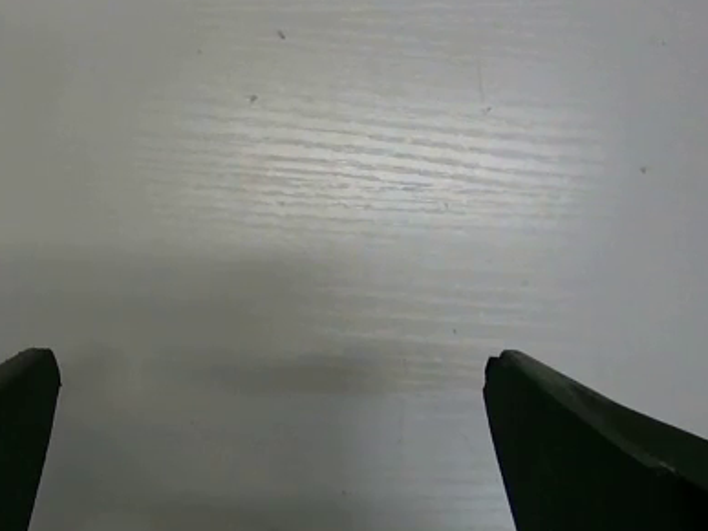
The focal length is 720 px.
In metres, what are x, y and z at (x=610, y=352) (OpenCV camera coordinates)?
(0.075, 0.026, 0.219)

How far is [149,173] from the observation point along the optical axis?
0.656 feet

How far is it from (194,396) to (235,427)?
0.015 metres

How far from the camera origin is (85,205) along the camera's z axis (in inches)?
7.78

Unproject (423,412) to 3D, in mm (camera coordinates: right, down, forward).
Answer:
(20, 43, 212)

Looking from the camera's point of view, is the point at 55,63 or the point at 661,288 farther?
the point at 661,288

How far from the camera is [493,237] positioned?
214mm

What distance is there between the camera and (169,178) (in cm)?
20.1

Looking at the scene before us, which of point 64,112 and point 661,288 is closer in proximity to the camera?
point 64,112

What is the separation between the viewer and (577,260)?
218 millimetres

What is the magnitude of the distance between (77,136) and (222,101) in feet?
0.138

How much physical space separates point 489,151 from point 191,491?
0.131 meters

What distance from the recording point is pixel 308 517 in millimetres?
208

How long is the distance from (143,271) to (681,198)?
0.521ft

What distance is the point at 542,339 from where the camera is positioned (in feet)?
0.710

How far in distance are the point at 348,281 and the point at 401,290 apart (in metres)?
0.016

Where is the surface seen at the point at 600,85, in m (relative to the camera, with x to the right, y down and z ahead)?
(0.072, -0.053, 0.218)

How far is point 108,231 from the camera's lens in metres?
0.199

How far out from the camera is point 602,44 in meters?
0.218

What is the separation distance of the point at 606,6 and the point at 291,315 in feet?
0.425
